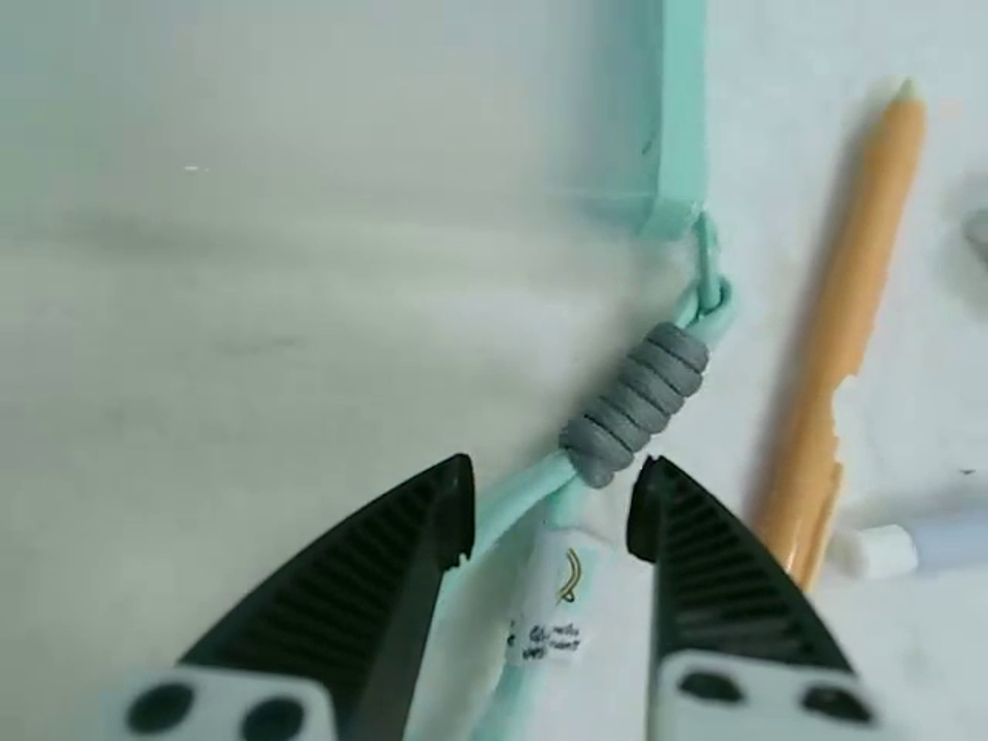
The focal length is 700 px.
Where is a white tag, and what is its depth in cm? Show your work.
Location: (550, 609)
Edge pixels: (543, 660), (569, 530)
Size in the image = sqrt((569 - 543)^2 + (660 - 530)^2) = 133 px
True size: about 2.9 cm
Depth = focal length * true size / size in the image = 700 * 2.9 / 133 = 15.3 cm
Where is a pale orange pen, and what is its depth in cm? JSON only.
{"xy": [849, 309], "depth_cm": 16.0}
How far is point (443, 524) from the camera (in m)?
0.121
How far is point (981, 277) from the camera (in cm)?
16.7
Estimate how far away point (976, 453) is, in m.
0.166
